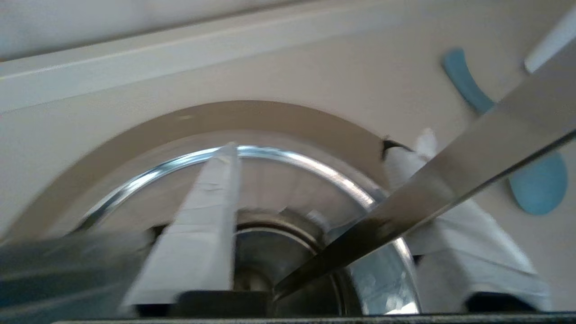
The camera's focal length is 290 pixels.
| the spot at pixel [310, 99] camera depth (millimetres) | 220 |
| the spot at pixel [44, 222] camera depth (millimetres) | 168 |
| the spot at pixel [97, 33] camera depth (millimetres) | 203 |
